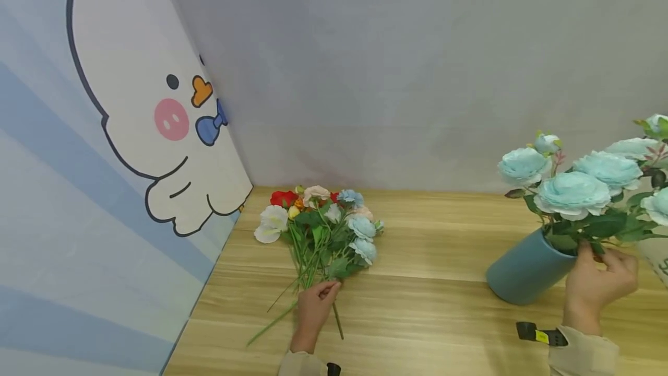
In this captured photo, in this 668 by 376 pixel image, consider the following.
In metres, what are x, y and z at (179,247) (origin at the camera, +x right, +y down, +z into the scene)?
(-0.326, 0.133, 0.545)

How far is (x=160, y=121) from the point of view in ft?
1.606

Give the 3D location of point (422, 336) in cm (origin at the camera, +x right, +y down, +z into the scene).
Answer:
(16.1, 31.5, 51.2)

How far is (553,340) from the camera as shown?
36.8 centimetres

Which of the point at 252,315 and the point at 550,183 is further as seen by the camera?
the point at 252,315

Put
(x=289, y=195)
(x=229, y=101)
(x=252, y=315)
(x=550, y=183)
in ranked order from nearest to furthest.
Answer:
1. (x=550, y=183)
2. (x=252, y=315)
3. (x=229, y=101)
4. (x=289, y=195)

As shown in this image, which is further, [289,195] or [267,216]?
[289,195]

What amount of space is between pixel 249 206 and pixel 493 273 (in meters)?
0.652

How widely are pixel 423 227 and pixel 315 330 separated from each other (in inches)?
15.47

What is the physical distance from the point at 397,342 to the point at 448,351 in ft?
0.306

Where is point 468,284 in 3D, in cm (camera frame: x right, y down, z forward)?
(28.5, 23.3, 58.4)

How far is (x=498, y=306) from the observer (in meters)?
0.550

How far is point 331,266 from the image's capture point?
596mm

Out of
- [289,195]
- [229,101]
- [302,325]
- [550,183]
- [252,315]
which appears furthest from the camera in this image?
[289,195]

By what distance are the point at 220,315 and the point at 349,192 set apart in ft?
1.389

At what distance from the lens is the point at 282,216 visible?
0.699 meters

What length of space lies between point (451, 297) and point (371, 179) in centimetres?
39.9

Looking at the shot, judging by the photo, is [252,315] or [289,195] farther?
[289,195]

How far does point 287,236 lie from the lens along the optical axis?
0.700m

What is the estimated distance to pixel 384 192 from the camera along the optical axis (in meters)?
0.817

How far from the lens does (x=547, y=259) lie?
425 millimetres

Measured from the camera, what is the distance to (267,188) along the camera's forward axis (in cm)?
87.1

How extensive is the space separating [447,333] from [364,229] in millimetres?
274
